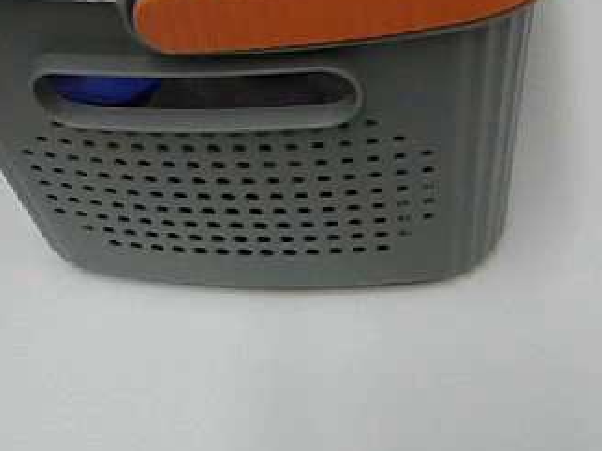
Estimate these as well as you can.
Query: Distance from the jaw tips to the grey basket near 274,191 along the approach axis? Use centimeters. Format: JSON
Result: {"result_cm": 24.0}
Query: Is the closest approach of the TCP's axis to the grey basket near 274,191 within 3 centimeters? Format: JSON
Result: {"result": false}
